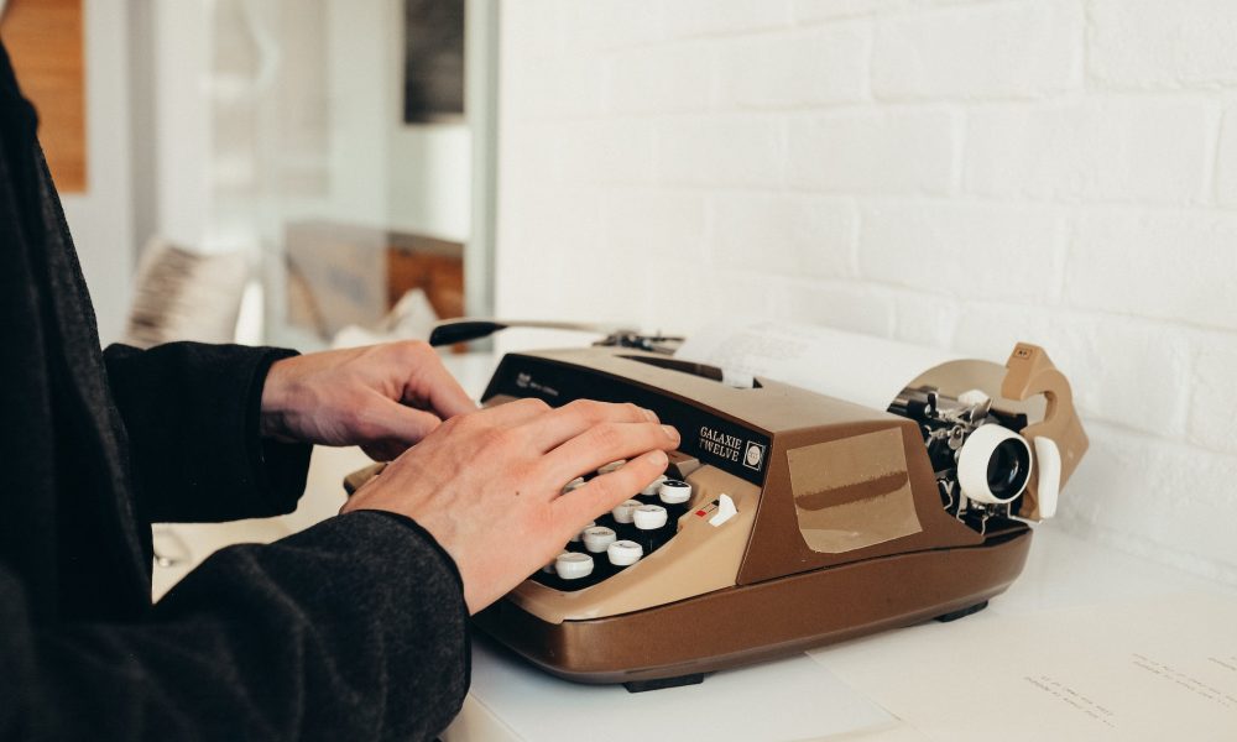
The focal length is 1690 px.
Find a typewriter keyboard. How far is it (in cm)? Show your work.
Pixel: (617, 534)
Edge pixels: (546, 585), (688, 484)
Size in the image = √((688 - 546)² + (585 - 484)²) = 174 px
True size ≈ 8.8 cm
Distance = focal length × true size / size in the image = 1690 × 8.8 / 174 = 85.5 cm
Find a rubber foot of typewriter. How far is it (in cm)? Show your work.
Pixel: (663, 683)
Edge pixels: (624, 686), (703, 678)
Size in the image = √((703 - 624)² + (686 - 678)²) = 79 px
True size ≈ 3.8 cm
Distance = focal length × true size / size in the image = 1690 × 3.8 / 79 = 81.3 cm
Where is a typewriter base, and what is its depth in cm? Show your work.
Pixel: (767, 615)
Edge pixels: (490, 635), (1024, 560)
Size in the image = √((1024 - 490)² + (635 - 560)²) = 539 px
True size ≈ 26.6 cm
Distance = focal length × true size / size in the image = 1690 × 26.6 / 539 = 83.4 cm
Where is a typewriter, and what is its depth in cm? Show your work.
Pixel: (787, 510)
Edge pixels: (351, 485), (1084, 450)
Size in the image = √((1084 - 351)² + (485 - 450)²) = 734 px
True size ≈ 37.7 cm
Distance = focal length × true size / size in the image = 1690 × 37.7 / 734 = 86.8 cm
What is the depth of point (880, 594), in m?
0.870
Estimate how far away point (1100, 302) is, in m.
1.092
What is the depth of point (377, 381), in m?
1.048
